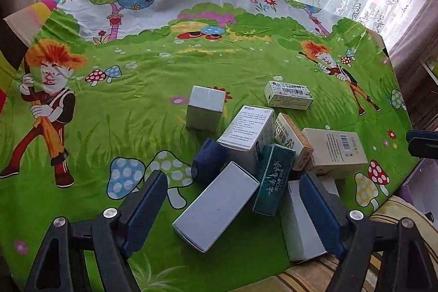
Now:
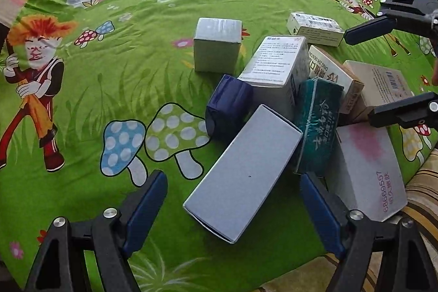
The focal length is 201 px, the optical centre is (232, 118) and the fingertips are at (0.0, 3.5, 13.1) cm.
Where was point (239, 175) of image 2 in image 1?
[211, 207]
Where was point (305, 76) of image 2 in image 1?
[270, 139]
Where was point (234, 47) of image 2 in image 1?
[218, 113]
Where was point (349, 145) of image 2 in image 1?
[297, 194]
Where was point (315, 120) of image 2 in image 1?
[270, 175]
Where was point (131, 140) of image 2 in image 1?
[133, 174]
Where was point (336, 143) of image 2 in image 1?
[286, 192]
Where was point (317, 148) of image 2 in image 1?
[269, 194]
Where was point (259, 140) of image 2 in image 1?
[227, 185]
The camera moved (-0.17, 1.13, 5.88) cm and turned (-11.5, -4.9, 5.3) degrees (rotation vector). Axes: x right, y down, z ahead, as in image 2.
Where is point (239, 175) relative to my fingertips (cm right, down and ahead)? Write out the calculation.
Same point in image 1: (211, 207)
Lens distortion: too large to triangulate
Depth ≈ 11.1 cm
Right of the camera = (x - centre x) * depth / focal length = (239 - 232) * 11.1 / 201 = 0.4 cm
Down from the camera = (y - centre y) * depth / focal length = (175 - 118) * 11.1 / 201 = 3.1 cm
Offset = (right, down, depth) - fingertips = (0.4, 3.1, 11.1) - (0.0, 3.5, 13.1) = (0.4, -0.4, -2.0) cm
Would closing now pinch that exact spot? yes
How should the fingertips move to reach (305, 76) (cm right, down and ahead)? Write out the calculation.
Same point in image 1: (270, 139)
Lens distortion: too large to triangulate
Depth ≈ 15.6 cm
Right of the camera ≈ 6.0 cm
Down from the camera ≈ -3.5 cm
Offset = (right, down, depth) - fingertips = (6.0, -3.5, 15.6) - (0.0, 3.5, 13.1) = (6.0, -7.0, 2.5) cm
Would closing now pinch that exact spot? no
